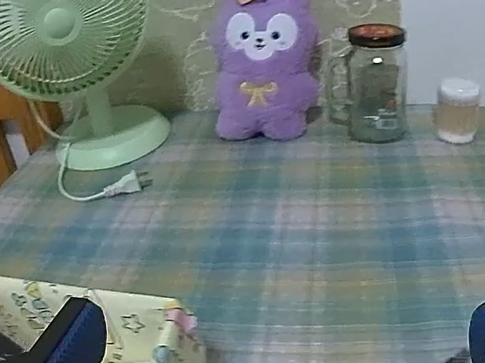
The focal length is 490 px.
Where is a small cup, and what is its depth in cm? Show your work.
Position in the image: (458, 111)
Edges: (454, 144), (460, 78)
Apparent size = √((460 - 454)² + (144 - 78)²) = 66 px
Real size ≈ 8.4 cm
Depth = focal length × real size / apparent size = 490 × 8.4 / 66 = 62.4 cm
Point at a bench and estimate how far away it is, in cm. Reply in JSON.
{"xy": [369, 227], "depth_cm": 46.5}
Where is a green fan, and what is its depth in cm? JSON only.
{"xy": [62, 39], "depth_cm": 47.7}
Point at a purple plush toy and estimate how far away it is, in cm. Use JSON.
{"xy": [263, 59], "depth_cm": 59.4}
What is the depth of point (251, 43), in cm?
59.7
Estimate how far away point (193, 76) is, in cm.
71.6
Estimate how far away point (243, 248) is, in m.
0.453
